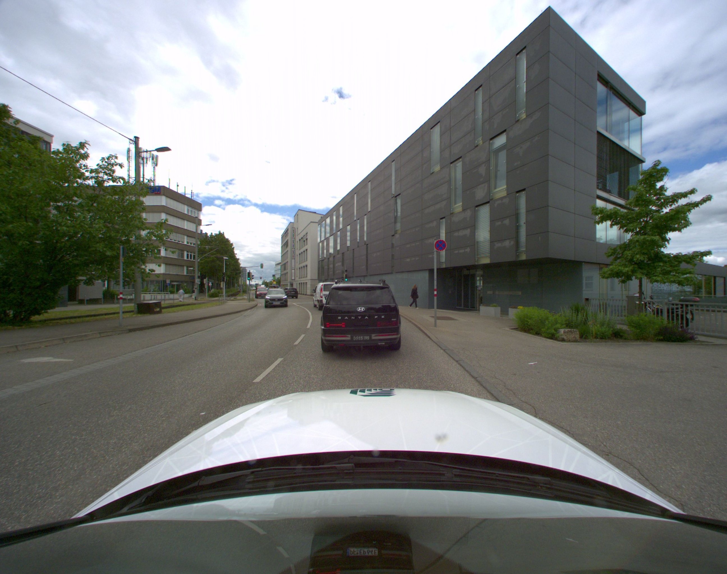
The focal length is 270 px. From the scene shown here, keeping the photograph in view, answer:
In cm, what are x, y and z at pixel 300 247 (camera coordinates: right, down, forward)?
(-1586, -883, 6365)

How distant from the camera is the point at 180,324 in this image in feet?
39.5

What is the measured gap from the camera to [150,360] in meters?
6.15

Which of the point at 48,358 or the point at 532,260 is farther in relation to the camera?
the point at 532,260

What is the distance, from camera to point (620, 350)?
638 centimetres

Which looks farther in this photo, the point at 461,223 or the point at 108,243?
the point at 461,223

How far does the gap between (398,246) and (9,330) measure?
2026cm

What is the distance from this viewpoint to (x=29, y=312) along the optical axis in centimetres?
969

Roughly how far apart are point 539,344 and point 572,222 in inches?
323

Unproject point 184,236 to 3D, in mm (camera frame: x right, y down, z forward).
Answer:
(-40125, -10592, 59360)

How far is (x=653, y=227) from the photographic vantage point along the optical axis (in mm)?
8151

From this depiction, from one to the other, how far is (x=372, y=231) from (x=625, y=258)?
20651 mm

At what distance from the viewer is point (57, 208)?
8.98 meters

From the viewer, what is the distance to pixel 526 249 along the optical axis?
40.0ft

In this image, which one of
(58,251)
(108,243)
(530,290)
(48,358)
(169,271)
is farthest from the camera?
(169,271)

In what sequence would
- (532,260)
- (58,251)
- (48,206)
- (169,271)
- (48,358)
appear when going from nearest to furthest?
1. (48,358)
2. (48,206)
3. (58,251)
4. (532,260)
5. (169,271)

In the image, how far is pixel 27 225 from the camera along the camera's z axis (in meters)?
9.05

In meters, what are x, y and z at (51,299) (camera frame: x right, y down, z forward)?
(-11.87, 0.53, 10.18)

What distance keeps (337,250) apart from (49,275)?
29.4 m

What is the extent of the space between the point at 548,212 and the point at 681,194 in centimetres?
373

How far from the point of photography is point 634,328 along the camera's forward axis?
7950mm

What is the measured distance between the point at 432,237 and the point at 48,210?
57.5 feet

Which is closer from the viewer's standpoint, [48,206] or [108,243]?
[48,206]
